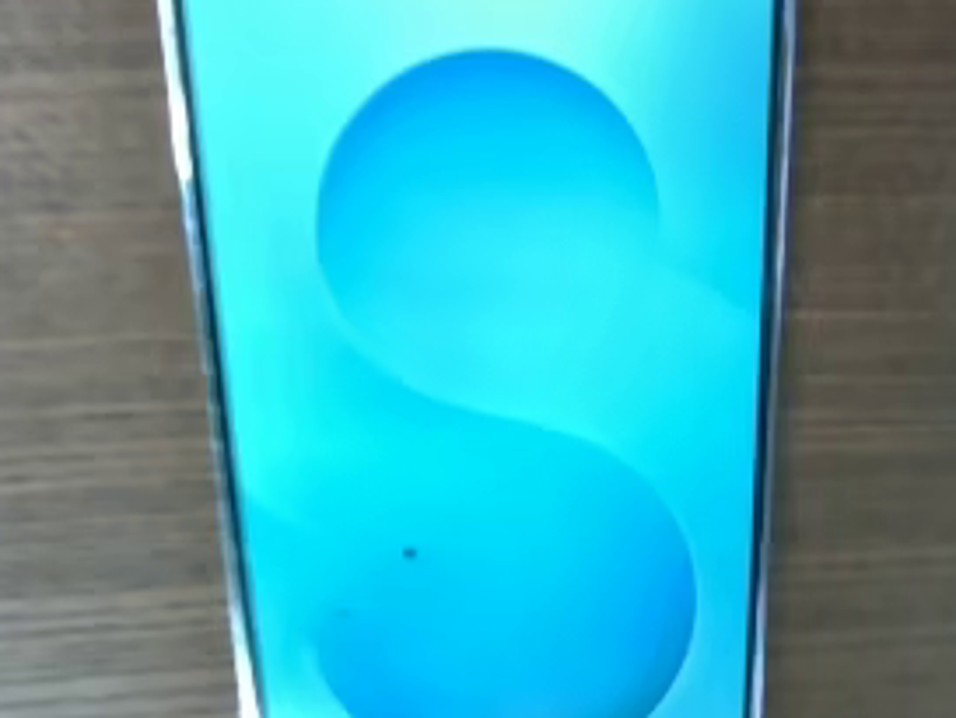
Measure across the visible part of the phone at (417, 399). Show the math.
Physical size ≈ 7.2 cm
Opposite edges: (215, 399), (772, 399)
Size in the image = 772 - 215 = 557 px
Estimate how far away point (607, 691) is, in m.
0.160
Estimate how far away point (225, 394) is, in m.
0.144
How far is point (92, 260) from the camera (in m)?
0.138
